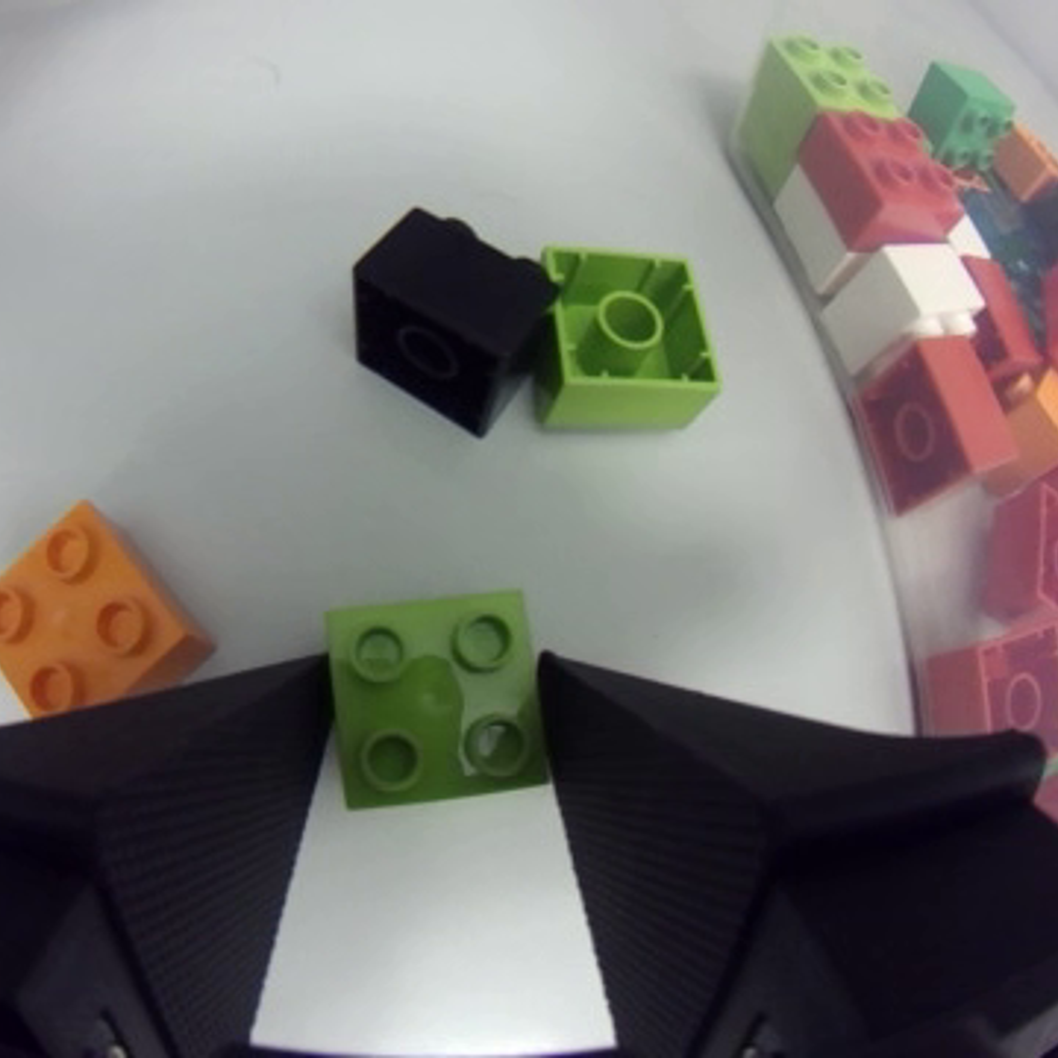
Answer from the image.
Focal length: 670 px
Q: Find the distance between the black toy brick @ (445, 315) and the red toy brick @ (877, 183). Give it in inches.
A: Measured point to point, the black toy brick @ (445, 315) and the red toy brick @ (877, 183) are 4.0 in apart.
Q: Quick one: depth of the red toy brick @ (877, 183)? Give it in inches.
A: The z-distance from the camera to the red toy brick @ (877, 183) is 4.4 in.
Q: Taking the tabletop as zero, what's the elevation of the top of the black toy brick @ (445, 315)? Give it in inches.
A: The top of the black toy brick @ (445, 315) is 1.2 in above the tabletop.
